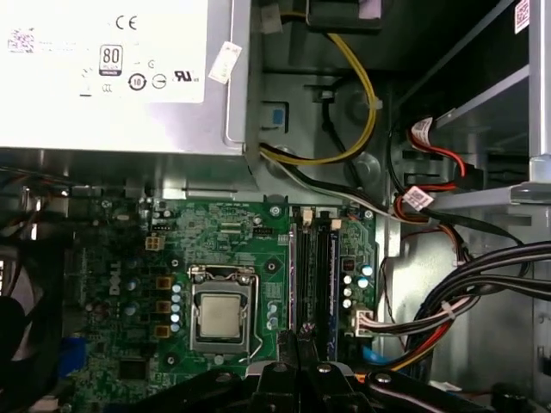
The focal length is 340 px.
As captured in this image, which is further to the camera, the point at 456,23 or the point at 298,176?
the point at 298,176

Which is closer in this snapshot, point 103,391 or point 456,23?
point 456,23

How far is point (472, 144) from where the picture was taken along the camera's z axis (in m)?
0.247

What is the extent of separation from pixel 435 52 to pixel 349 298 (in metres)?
0.180

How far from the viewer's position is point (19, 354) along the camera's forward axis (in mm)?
182

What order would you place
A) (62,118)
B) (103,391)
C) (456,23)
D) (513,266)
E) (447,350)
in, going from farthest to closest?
1. (447,350)
2. (103,391)
3. (513,266)
4. (456,23)
5. (62,118)

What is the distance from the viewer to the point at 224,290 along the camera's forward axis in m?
0.260

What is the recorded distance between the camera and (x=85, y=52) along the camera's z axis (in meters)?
0.127

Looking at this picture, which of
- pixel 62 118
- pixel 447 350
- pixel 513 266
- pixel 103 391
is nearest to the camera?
pixel 62 118

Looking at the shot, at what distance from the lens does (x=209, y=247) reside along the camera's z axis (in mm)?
267

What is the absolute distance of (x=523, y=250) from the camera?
19.3 centimetres

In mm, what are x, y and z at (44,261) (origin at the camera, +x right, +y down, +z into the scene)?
(-137, 30, 201)

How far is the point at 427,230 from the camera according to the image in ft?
0.916

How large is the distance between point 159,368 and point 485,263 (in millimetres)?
242

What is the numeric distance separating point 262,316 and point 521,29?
22.9 centimetres

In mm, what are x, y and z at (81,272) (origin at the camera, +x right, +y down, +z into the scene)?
(-151, 48, 265)

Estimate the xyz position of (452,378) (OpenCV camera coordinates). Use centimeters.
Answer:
(14.9, 14.0, 28.3)

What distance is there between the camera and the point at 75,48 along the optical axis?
12.7 cm

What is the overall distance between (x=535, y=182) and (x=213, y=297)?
210 mm

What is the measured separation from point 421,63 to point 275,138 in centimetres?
12.0

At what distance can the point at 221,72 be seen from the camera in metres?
0.127

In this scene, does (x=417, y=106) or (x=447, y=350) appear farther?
(x=447, y=350)
